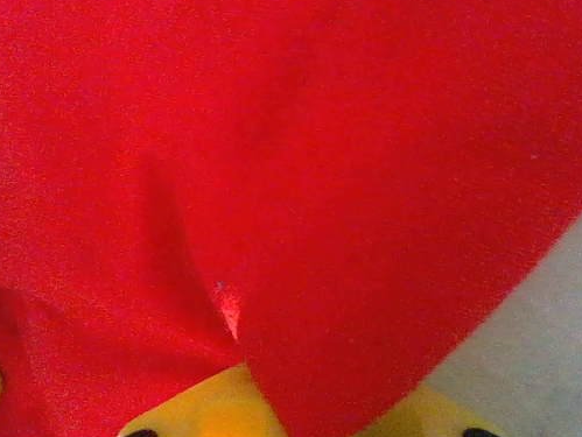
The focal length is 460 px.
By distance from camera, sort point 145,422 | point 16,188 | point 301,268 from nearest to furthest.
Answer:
1. point 145,422
2. point 301,268
3. point 16,188

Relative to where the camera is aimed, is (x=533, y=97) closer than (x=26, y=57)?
Yes

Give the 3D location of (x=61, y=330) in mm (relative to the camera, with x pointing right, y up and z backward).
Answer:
(-70, -34, -141)

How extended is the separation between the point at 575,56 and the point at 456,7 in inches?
0.86

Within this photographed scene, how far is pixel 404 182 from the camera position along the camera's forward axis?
8.5cm

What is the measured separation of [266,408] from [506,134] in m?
0.059

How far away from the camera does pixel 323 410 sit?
69mm

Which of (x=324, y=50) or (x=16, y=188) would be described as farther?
(x=16, y=188)

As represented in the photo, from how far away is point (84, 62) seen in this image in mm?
123

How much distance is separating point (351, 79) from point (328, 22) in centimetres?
1.3

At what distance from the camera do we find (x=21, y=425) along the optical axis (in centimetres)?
14.5

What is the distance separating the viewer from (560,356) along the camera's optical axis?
0.244 ft

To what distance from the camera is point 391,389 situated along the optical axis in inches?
2.88

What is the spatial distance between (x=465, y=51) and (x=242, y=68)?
0.157 ft

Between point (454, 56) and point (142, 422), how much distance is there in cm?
7.9

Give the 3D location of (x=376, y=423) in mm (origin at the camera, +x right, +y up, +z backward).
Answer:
(13, -32, -72)

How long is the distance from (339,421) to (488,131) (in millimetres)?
53

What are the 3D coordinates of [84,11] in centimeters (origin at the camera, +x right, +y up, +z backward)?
(-5.4, 5.4, -11.8)

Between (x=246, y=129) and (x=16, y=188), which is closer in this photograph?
(x=246, y=129)

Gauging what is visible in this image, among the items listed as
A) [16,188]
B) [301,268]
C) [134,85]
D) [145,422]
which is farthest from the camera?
[16,188]

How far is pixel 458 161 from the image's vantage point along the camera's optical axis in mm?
80

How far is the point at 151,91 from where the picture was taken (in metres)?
0.115

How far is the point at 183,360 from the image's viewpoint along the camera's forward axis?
0.121m
